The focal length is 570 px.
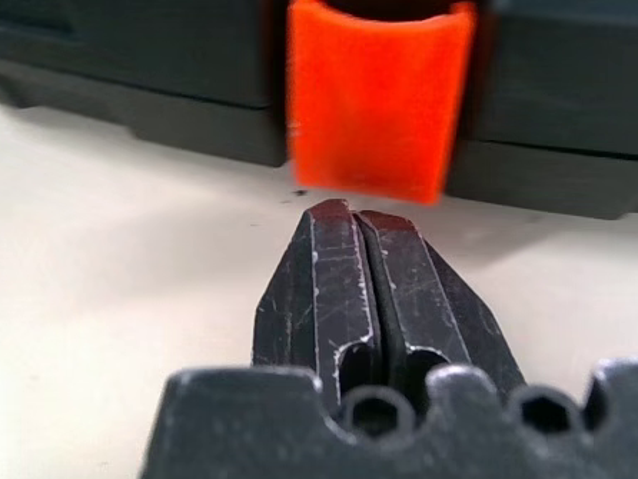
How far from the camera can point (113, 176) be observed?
13.7 centimetres

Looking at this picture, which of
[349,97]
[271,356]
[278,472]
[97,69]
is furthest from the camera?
[97,69]

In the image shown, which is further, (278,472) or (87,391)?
(87,391)

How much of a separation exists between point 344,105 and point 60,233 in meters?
0.08

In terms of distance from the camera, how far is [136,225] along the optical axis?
0.13 m

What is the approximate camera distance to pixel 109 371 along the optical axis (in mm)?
114

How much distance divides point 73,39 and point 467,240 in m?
0.09

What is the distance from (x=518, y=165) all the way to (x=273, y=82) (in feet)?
0.17

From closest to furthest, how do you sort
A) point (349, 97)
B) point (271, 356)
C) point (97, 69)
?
point (271, 356)
point (349, 97)
point (97, 69)

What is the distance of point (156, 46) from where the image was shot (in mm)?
102

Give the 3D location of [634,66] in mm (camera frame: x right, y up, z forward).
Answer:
(50, 27, 87)

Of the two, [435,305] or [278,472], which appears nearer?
[278,472]

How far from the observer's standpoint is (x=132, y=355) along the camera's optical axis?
0.378ft

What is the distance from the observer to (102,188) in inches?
5.33

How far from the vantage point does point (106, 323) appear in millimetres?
119

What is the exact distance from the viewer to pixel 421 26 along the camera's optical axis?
0.266ft

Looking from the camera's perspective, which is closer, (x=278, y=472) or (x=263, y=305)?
(x=278, y=472)

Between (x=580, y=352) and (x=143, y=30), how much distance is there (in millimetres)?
102

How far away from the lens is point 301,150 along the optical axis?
10.3cm

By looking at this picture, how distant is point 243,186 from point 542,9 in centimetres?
7.4

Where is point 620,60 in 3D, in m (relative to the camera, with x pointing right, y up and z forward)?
(0.047, 0.028, 0.087)

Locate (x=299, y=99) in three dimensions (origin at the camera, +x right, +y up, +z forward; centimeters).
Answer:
(-0.3, 2.4, 9.4)

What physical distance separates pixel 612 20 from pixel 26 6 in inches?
4.06
